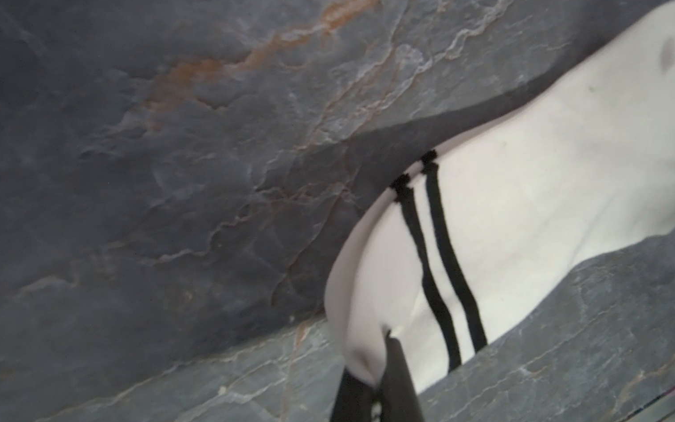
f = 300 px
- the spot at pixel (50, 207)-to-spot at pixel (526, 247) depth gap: 4.1 cm
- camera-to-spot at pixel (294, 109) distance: 9.2 cm
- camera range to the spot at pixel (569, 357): 16.6 cm
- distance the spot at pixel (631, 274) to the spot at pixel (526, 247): 9.2 cm
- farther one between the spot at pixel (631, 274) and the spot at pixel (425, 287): the spot at pixel (631, 274)
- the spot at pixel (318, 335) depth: 11.9 cm
